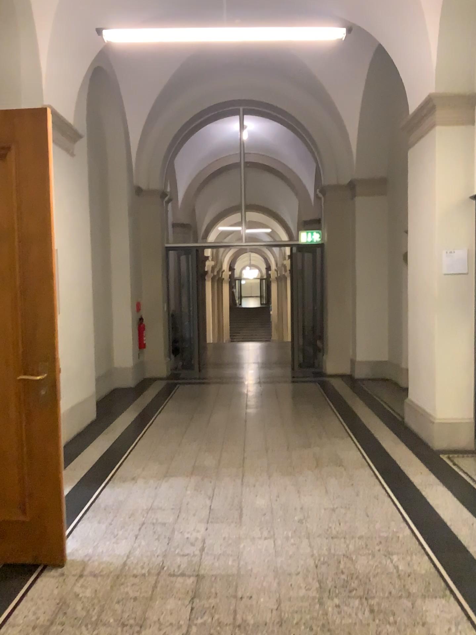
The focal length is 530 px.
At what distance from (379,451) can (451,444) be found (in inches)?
26.2

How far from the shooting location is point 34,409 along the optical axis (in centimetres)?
275

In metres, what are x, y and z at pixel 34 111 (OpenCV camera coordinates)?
(-1.03, -1.05, 2.70)

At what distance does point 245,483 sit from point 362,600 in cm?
156

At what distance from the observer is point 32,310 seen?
2712 millimetres

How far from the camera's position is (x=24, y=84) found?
14.6 ft

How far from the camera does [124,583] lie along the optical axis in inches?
103

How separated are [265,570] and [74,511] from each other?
1.42 meters

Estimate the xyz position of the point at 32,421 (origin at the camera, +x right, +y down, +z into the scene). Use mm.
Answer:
(-1070, 543, 2766)

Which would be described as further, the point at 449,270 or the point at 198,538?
the point at 449,270

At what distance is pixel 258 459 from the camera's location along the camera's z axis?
4456 mm

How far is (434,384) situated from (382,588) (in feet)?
8.04

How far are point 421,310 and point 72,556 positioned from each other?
3435mm

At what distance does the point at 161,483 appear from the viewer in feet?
12.9

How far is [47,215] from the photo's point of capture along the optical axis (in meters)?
2.67

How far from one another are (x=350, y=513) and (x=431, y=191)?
2.83m

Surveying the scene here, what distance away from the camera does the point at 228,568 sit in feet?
8.97

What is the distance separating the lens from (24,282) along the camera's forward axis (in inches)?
107

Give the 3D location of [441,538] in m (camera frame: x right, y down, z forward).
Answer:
(1.16, 1.25, 3.01)
